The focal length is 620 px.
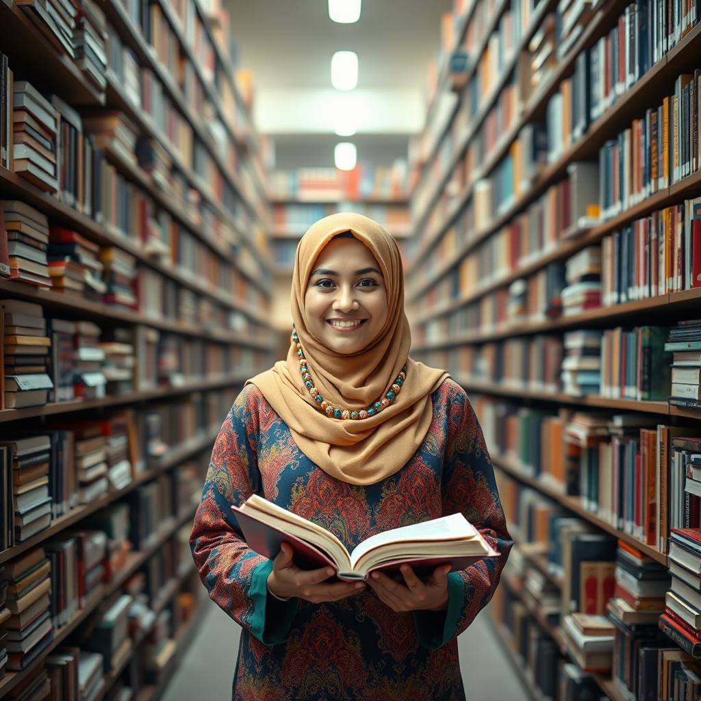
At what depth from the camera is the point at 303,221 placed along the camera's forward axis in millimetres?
6938

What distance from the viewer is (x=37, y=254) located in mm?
1542

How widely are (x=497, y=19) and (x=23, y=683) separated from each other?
331cm

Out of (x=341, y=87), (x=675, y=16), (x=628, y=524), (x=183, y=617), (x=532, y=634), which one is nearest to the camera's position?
(x=675, y=16)

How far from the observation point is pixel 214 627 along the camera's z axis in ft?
10.9

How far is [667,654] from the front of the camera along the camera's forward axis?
148cm

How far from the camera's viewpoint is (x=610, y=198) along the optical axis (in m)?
1.86

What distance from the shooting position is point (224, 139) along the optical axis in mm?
4332

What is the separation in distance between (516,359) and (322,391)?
2.02m

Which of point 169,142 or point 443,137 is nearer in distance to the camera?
point 169,142

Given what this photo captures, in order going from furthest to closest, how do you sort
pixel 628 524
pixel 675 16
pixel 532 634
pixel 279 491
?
1. pixel 532 634
2. pixel 628 524
3. pixel 675 16
4. pixel 279 491

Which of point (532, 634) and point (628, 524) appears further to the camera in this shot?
point (532, 634)

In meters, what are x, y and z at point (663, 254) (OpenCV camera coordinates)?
(0.76, -0.23, 1.51)

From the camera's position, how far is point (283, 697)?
3.71 ft

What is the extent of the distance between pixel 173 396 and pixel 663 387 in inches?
102

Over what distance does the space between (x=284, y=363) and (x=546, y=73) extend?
175cm

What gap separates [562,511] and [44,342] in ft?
6.45

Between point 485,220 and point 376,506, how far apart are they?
263 cm

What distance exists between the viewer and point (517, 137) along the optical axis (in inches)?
113

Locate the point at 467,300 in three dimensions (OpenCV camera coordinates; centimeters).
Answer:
(76, -33, 404)

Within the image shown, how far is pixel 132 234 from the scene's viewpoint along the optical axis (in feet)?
7.73

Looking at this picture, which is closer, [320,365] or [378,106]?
[320,365]

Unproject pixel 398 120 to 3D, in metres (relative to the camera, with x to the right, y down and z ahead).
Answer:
(0.47, -2.26, 6.10)
